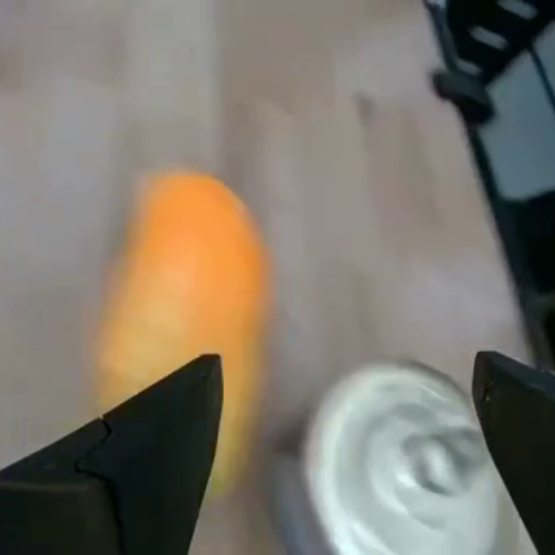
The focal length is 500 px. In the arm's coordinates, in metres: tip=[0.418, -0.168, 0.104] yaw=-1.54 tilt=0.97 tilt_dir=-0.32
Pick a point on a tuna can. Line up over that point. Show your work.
Tuna can: pixel (398, 461)
Spot straight below the gripper: (244, 436)
Error right in the image ≈ 0.054 m
Error up in the image ≈ -0.005 m
Image right, in the arm's axes = (cos(yaw), sin(yaw)) = (cos(-1.54), sin(-1.54)) = (0.031, -1.000)
Image up, in the arm's axes = (-sin(yaw), cos(yaw)) = (1.000, 0.031)
Move = error right · image right + error up · image up = 0.054 · (0.031, -1.000) + (-0.005) · (1.000, 0.031) = (-0.003, -0.054) m
Goal = tip + move = (0.418, -0.168) + (-0.003, -0.054) = (0.415, -0.222) m
Length of the move = √((-0.003)² + (-0.054)²) = 0.054 m
Already lined up (within 0.02 m)? 0.054 ≥ 0.02, so no
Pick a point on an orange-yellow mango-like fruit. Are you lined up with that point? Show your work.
Orange-yellow mango-like fruit: pixel (187, 315)
Spot straight below the gripper: (244, 436)
Error right in the image ≈ -0.025 m
Error up in the image ≈ 0.033 m
Image right, in the arm's axes = (cos(yaw), sin(yaw)) = (cos(-1.54), sin(-1.54)) = (0.031, -1.000)
Image up, in the arm's axes = (-sin(yaw), cos(yaw)) = (1.000, 0.031)
Move = error right · image right + error up · image up = -0.025 · (0.031, -1.000) + 0.033 · (1.000, 0.031) = (0.032, 0.026) m
Goal = tip + move = (0.418, -0.168) + (0.032, 0.026) = (0.450, -0.142) m
Length of the move = √(0.032² + 0.026²) = 0.041 m
Lined up (within 0.02 m)? 0.041 ≥ 0.02, so no
